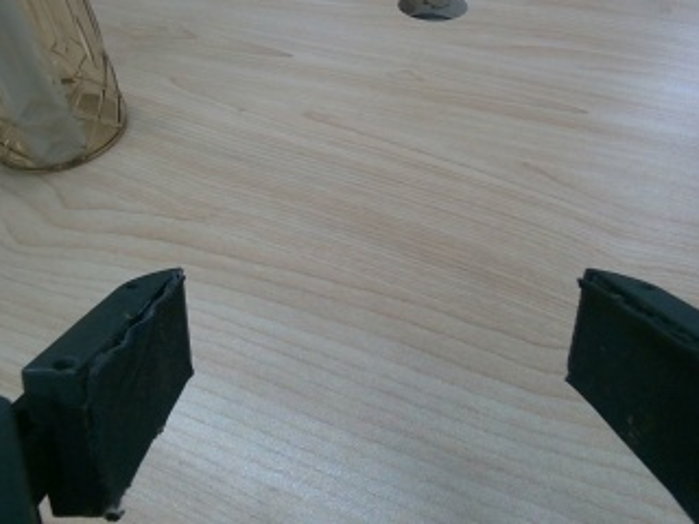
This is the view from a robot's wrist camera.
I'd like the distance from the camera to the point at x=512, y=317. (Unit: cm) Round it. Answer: 18 cm
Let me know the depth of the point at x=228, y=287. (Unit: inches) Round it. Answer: 7 in
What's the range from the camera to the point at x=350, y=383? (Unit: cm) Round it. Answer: 16 cm
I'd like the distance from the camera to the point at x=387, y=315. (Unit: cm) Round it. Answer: 18 cm
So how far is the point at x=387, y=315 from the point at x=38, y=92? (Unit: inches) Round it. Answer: 7 in
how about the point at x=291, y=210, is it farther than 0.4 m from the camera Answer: Nope
